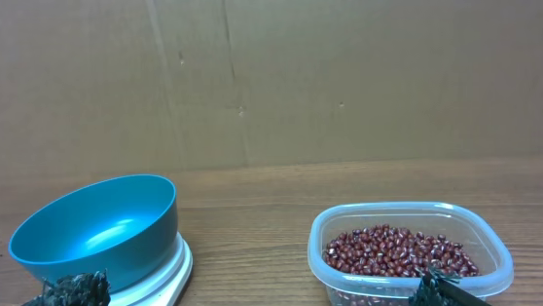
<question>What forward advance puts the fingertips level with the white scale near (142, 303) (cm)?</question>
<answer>around 16.1 centimetres</answer>
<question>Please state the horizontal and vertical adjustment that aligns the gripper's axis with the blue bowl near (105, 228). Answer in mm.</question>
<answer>208 millimetres left, 163 millimetres down</answer>
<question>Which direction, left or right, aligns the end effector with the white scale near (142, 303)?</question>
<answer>left</answer>
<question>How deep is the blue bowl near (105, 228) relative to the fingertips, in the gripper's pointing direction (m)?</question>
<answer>around 0.269 metres</answer>
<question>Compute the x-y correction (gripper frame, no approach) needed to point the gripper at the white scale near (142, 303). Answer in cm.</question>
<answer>12.4 centimetres left, 17.9 centimetres down</answer>
